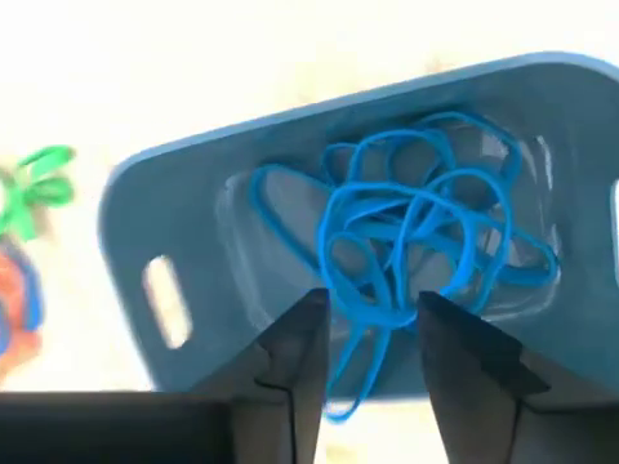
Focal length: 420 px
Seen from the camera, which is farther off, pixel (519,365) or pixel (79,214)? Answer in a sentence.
That would be pixel (79,214).
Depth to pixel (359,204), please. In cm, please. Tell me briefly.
Depth: 14.8 centimeters.
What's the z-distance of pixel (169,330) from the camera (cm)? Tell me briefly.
21.4 centimeters.
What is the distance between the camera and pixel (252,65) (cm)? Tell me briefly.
Somewhere near 16.5 centimeters.
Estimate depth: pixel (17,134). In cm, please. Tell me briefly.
Roughly 20.6 centimeters from the viewpoint.
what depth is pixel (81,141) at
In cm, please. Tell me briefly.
Roughly 19.7 centimeters.
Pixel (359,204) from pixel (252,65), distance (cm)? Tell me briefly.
7.1 centimeters
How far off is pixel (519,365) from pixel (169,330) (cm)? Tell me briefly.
Roughly 18.4 centimeters.
